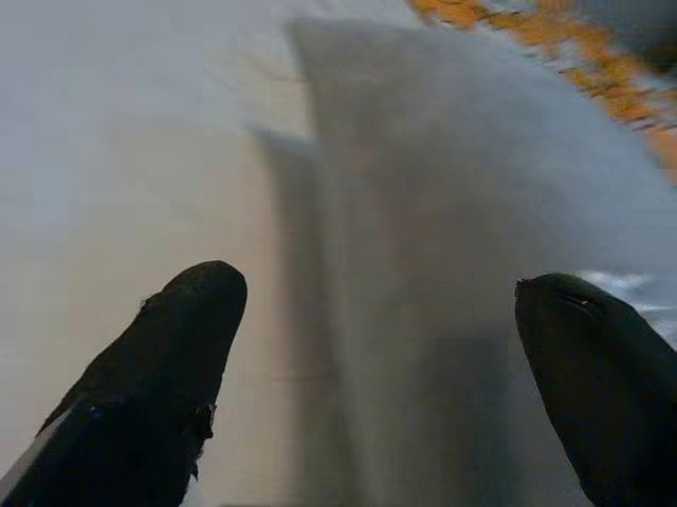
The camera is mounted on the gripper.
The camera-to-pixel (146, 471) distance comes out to six centimetres.
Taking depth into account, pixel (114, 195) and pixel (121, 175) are two centimetres apart.
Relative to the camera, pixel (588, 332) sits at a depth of eight centimetres.
